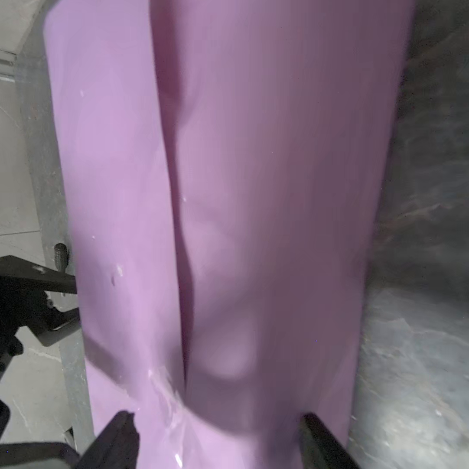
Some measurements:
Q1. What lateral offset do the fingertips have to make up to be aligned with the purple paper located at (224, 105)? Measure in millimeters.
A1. 3 mm to the right

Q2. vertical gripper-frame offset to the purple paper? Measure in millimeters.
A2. 87 mm up

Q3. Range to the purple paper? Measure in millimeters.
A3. ~70 mm

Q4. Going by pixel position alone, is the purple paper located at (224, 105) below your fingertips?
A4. no

